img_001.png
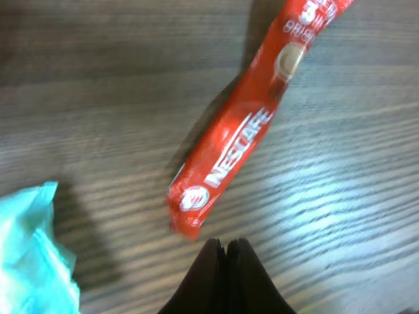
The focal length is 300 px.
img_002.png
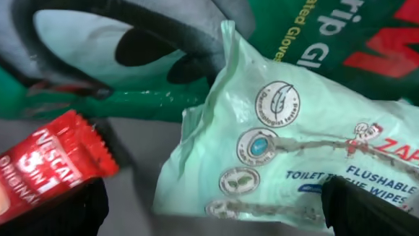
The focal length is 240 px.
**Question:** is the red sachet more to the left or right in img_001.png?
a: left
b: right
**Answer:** b

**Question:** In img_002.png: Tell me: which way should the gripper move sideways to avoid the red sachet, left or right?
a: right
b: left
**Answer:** a

